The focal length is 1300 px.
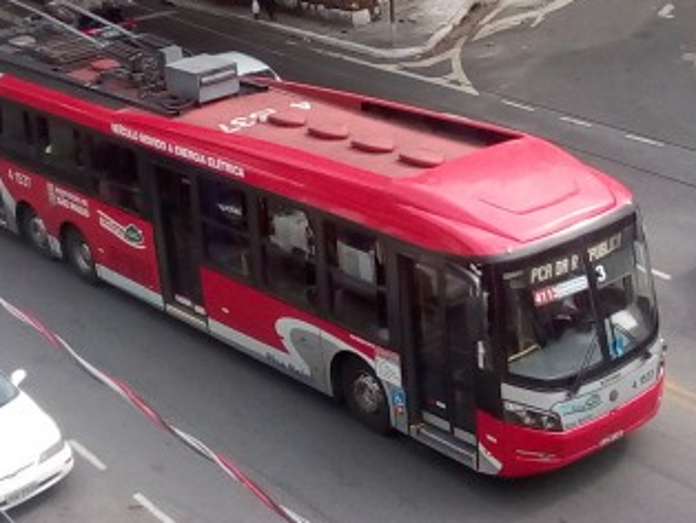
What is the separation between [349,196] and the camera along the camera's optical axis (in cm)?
1346

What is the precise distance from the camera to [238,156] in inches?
581

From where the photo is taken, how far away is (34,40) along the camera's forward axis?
65.6 ft

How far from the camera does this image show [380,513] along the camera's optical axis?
13.0 meters

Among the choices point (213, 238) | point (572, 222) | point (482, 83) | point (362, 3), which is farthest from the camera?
point (362, 3)

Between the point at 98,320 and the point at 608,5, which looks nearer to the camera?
the point at 98,320

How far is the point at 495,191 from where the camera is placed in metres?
12.9

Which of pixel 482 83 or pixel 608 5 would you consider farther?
pixel 608 5

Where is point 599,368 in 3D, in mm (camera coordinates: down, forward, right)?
(1023, 12665, 2407)

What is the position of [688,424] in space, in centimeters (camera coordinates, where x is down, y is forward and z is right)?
(174, 1424, 364)

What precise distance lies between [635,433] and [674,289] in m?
3.91

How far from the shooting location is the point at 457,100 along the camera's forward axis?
26132 mm

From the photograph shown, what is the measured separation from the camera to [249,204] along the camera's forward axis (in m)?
14.7

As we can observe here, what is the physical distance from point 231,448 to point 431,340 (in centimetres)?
265

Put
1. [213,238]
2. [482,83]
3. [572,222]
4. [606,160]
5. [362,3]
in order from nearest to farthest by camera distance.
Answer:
1. [572,222]
2. [213,238]
3. [606,160]
4. [482,83]
5. [362,3]

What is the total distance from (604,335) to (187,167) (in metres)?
5.47

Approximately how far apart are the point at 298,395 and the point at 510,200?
3906mm

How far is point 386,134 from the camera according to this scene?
14.7 metres

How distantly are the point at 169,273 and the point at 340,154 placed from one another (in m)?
3.33

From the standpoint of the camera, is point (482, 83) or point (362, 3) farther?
point (362, 3)

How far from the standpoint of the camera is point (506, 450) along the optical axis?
12.6 metres

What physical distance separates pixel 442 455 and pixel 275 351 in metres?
2.39

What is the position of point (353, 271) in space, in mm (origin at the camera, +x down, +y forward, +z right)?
(101, 13649, 56)
